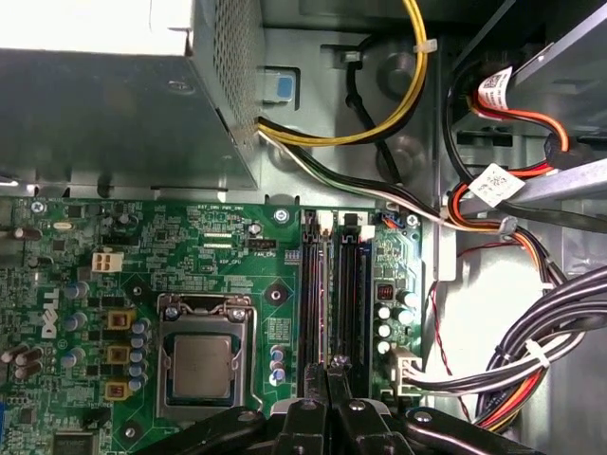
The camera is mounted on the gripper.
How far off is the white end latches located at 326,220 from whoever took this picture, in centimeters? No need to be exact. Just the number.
20
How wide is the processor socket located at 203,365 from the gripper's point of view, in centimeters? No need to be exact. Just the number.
3
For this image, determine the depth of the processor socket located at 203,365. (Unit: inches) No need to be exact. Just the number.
8
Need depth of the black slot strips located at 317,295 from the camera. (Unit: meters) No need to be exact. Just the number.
0.20
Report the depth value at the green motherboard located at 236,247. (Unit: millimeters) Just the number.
206
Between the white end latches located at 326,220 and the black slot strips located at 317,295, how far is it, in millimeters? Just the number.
41
